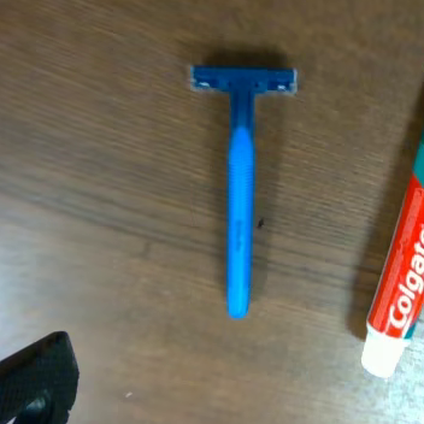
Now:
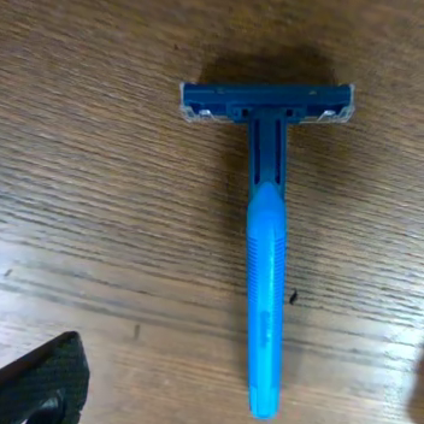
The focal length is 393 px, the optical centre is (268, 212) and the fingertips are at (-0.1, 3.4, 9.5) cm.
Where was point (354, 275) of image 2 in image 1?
[304, 207]
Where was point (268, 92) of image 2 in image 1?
[243, 70]
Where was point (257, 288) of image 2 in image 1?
[234, 202]
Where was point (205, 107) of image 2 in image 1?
[204, 80]
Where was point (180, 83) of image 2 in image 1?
[189, 66]
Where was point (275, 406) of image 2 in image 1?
[246, 305]
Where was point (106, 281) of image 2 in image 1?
[127, 206]
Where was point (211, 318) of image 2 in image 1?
[201, 238]
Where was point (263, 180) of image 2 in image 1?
[238, 125]
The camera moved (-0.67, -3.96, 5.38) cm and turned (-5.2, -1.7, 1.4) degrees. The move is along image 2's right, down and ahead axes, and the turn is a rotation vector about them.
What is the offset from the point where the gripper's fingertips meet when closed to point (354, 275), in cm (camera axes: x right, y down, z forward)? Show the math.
Match in image 1: (304, 207)
Lens distortion: small
Corrected for the turn = (304, 207) rotated by (5.2, 1.7, -1.4) degrees = (315, 170)
Shift in y = 170 − 275 = -105 px
Pixels from centre = 170 − 212 = -42 px
Depth = (focal length × move down − pixels from centre × move ahead) ÷ shift = (393 × (-3.96) − (-42) × 5.38) ÷ (-105) = (-1556.28 − (-225.96)) ÷ (-105) = -1330.32 ÷ (-105) = 12.7 cm
Right of the camera = (x − centre x) × depth ÷ focal length = (354 − 268) × 12.7 ÷ 393 = 2.8 cm
Down from the camera = (y − centre y) × depth ÷ focal length = (275 − 212) × 12.7 ÷ 393 = 2.0 cm
Offset = (right, down, depth) − fingertips = (2.8, 2.0, 12.7) − (-0.1, 3.4, 9.5) = (2.9, -1.4, 3.2) cm
Would the fingertips close on that exact spot? no
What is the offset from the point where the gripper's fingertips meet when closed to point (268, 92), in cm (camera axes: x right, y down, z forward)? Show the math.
Match in image 1: (243, 70)
Lens distortion: small
Corrected for the turn = (243, 70) rotated by (5.2, 1.7, -1.4) degrees = (250, 29)
Shift in y = 29 − 92 = -63 px
Pixels from centre = 29 − 212 = -183 px
Depth = (focal length × move down − pixels from centre × move ahead) ÷ shift = (393 × (-3.96) − (-183) × 5.38) ÷ (-63) = (-1556.28 − (-984.54)) ÷ (-63) = -571.74 ÷ (-63) = 9.1 cm
Right of the camera = (x − centre x) × depth ÷ focal length = (268 − 268) × 9.1 ÷ 393 = 0.0 cm
Down from the camera = (y − centre y) × depth ÷ focal length = (92 − 212) × 9.1 ÷ 393 = -2.8 cm
Offset = (right, down, depth) − fingertips = (0.0, -2.8, 9.1) − (-0.1, 3.4, 9.5) = (0.1, -6.2, -0.4) cm
Would the fingertips close on that exact spot? no
